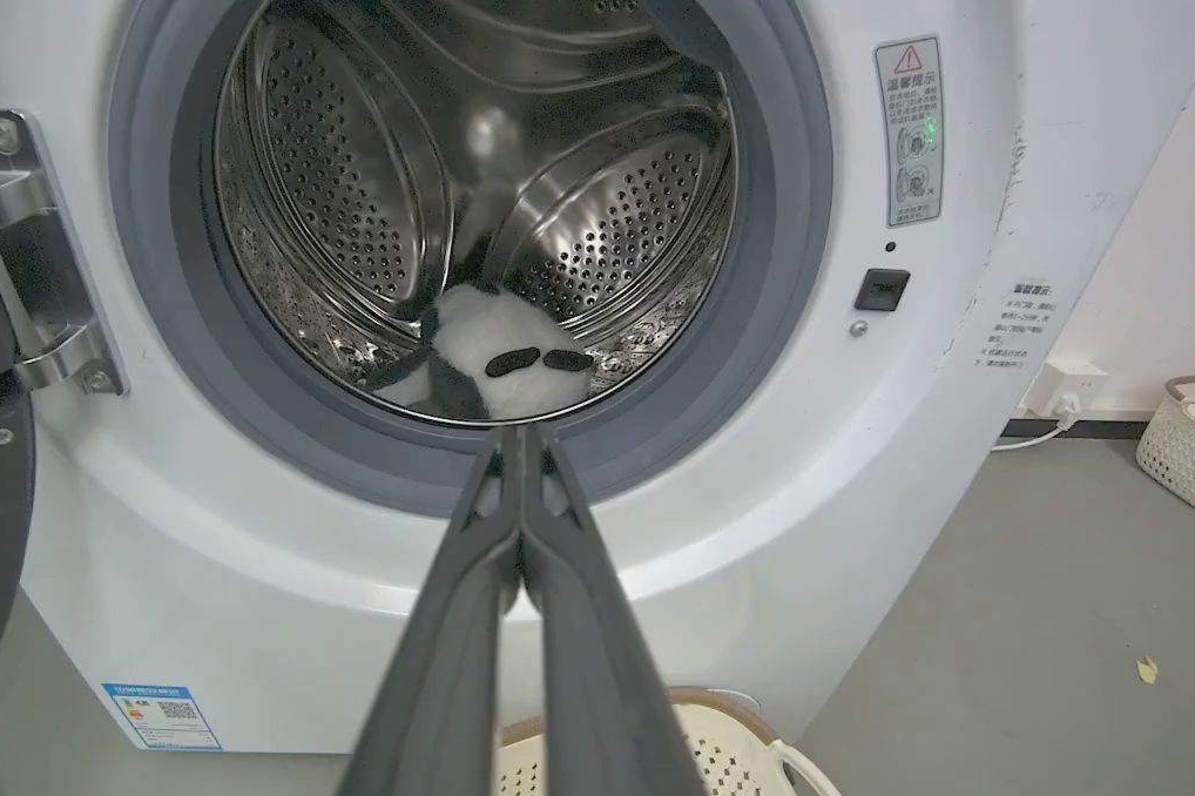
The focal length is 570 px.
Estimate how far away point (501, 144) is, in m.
0.614
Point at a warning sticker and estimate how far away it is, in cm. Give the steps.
Location: (909, 72)
Edges: (906, 41), (920, 221)
Apparent size = sqrt((920 - 906)^2 + (221 - 41)^2) = 181 px
Actual size ≈ 8.0 cm
Distance from the camera = focal length * actual size / apparent size = 570 * 8.0 / 181 = 25.2 cm
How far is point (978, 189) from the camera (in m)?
0.256
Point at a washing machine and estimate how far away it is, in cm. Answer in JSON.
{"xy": [147, 201], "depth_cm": 25.7}
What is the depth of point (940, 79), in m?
0.236
